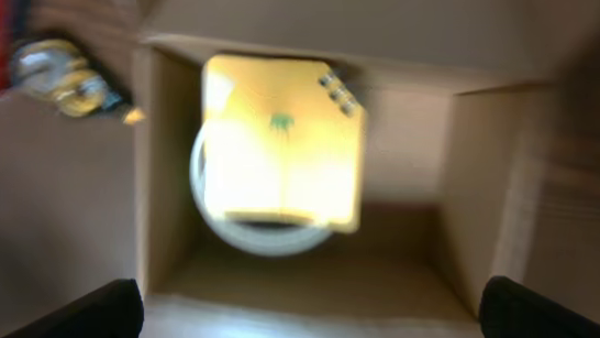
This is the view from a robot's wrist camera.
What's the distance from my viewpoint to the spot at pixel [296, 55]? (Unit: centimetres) 17.5 centimeters.
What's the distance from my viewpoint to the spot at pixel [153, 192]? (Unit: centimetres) 18.5 centimeters.
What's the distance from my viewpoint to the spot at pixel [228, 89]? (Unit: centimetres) 18.0 centimeters.
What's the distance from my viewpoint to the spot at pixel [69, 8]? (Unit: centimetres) 26.5 centimeters.
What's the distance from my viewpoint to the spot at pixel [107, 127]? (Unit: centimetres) 27.7 centimeters.
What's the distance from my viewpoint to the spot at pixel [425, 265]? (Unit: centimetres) 26.6 centimeters.
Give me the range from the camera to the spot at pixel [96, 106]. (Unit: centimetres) 26.2 centimeters.
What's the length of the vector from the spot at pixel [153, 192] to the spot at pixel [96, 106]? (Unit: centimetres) 12.1 centimeters.
